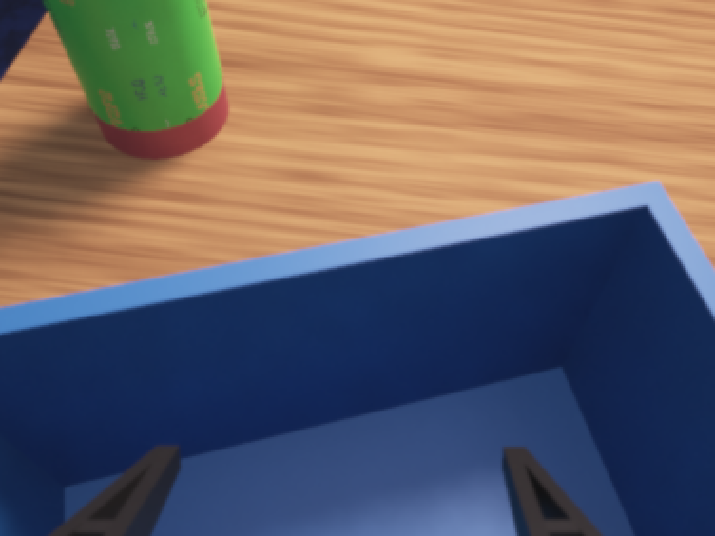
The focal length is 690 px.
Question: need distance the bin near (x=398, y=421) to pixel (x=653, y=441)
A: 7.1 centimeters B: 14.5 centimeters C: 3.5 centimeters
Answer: A

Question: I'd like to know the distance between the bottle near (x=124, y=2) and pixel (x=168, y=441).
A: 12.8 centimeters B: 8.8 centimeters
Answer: A

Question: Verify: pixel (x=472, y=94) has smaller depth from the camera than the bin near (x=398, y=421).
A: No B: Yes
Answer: A

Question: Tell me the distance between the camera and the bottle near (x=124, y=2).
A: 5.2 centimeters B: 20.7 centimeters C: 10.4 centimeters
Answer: B

